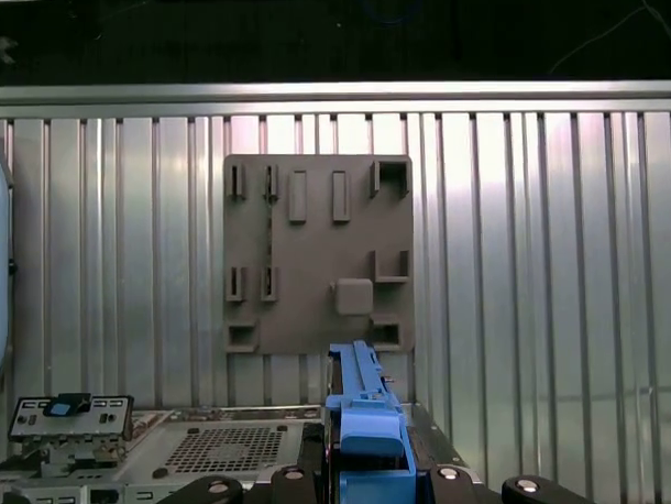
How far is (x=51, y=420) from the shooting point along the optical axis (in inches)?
13.32

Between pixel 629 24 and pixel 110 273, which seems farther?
pixel 629 24

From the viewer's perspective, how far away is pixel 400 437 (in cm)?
11.8

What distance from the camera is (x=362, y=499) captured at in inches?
4.44

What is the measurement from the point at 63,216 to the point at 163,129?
14.5 cm

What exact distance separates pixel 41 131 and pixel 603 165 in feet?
2.084

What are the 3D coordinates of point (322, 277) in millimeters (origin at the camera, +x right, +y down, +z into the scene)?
(-13, 28, 471)

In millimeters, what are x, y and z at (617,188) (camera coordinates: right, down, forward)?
(328, -73, 498)

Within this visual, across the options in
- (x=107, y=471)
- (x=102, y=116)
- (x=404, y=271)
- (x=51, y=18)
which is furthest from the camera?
(x=51, y=18)

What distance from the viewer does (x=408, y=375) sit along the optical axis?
1.577ft

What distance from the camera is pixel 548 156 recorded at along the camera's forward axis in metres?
0.496

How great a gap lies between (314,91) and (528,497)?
1.506 ft

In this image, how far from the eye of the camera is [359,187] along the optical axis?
18.71 inches

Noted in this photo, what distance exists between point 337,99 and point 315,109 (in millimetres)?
29

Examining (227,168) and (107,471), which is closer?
(107,471)

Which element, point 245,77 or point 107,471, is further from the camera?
point 245,77

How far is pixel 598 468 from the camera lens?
1.592 ft

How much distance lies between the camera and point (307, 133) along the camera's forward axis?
485 millimetres

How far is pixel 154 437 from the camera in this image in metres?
0.383

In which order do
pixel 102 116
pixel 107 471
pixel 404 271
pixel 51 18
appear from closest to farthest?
pixel 107 471 → pixel 404 271 → pixel 102 116 → pixel 51 18

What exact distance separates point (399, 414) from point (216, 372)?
1.268 ft

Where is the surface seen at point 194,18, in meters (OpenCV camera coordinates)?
(-0.420, -0.696, 1.293)

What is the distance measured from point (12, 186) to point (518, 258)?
0.561 metres
